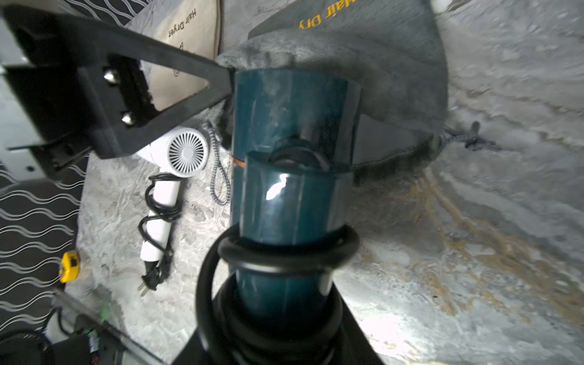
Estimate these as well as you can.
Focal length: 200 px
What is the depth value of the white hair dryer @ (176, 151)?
It's roughly 28.2 cm from the lens.

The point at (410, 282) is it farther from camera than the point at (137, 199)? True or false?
False

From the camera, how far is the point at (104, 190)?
Estimated at 50.0 cm.

